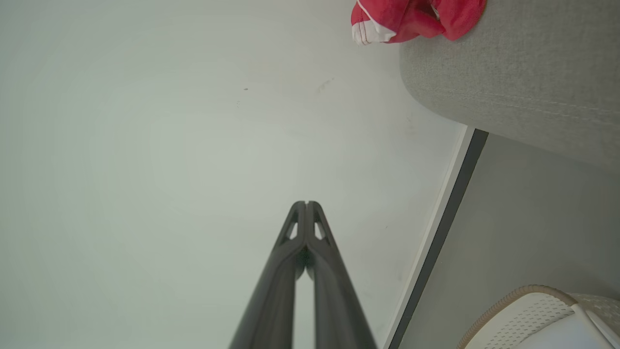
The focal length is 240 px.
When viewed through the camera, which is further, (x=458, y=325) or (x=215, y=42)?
(x=458, y=325)

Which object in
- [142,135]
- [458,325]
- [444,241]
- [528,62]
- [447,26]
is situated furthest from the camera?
[444,241]

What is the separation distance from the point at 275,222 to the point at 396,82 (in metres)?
0.456

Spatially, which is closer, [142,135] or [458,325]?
[142,135]

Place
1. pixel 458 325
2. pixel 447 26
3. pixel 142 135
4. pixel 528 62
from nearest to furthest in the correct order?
1. pixel 528 62
2. pixel 447 26
3. pixel 142 135
4. pixel 458 325

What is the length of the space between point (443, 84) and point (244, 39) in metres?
0.390

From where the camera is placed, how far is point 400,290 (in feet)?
2.616

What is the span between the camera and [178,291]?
74.1cm

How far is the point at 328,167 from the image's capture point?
1.941 feet

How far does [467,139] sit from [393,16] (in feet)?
1.568

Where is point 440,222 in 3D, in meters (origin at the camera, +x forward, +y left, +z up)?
(0.676, -0.381, -0.084)

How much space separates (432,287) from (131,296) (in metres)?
0.984

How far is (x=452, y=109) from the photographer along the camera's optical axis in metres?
0.289

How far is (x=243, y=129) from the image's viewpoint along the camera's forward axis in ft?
1.768

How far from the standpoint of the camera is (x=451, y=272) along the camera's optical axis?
680 mm

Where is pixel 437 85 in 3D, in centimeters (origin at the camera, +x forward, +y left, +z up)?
(28.0, -15.6, 13.2)

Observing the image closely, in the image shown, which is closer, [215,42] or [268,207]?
[215,42]

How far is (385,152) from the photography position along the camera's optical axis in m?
0.584

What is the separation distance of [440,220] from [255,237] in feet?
1.746

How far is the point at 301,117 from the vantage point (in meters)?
0.534

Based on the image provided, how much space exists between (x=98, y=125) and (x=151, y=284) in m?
0.489

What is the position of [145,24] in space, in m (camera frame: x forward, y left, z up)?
(0.436, 0.320, 0.328)

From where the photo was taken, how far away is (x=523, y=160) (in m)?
0.486
